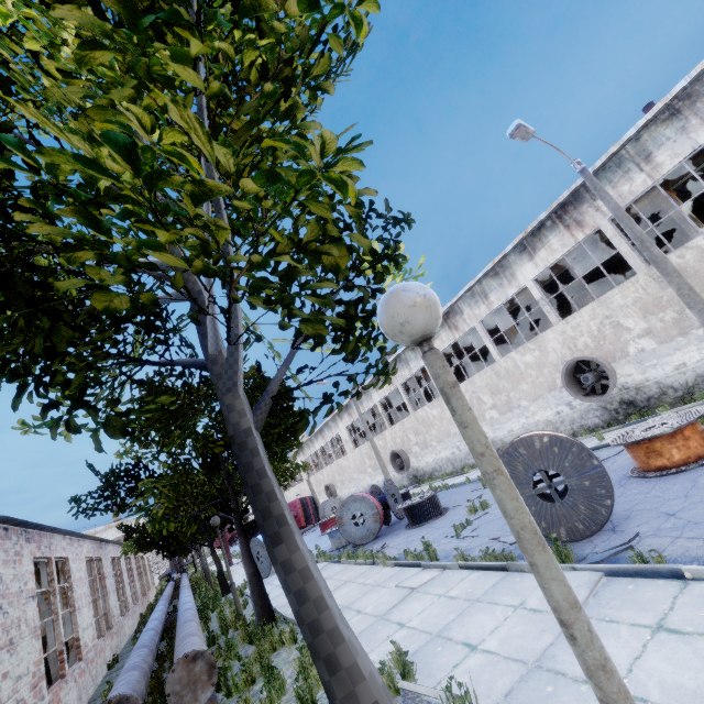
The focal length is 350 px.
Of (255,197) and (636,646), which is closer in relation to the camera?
(255,197)

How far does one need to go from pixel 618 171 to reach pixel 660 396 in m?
9.44

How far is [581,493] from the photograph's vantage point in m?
6.77

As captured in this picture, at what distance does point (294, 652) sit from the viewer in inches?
297

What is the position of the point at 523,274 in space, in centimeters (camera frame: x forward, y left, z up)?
(1858, -903, 409)

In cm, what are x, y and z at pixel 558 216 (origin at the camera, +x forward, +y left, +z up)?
(1658, -971, 640)

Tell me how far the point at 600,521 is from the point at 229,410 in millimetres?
7219

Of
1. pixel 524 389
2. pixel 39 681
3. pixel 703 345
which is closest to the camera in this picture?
pixel 39 681

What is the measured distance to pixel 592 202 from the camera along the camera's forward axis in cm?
1533

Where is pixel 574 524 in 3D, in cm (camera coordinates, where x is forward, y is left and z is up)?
(676, -428, -331)

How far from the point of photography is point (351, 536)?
15.8 m

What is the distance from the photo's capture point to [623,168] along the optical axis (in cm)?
1421

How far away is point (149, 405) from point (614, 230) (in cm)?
1810

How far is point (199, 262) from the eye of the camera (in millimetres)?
2047

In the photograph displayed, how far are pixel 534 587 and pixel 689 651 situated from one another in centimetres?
260

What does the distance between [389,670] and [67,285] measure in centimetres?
580

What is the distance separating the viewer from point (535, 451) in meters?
7.20

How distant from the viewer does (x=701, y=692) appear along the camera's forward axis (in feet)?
9.80

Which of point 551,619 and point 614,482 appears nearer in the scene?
point 551,619

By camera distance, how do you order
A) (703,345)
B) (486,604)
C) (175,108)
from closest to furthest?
(175,108), (486,604), (703,345)

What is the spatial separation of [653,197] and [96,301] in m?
21.0

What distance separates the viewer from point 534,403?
19.5 metres

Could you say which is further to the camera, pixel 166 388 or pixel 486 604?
pixel 166 388
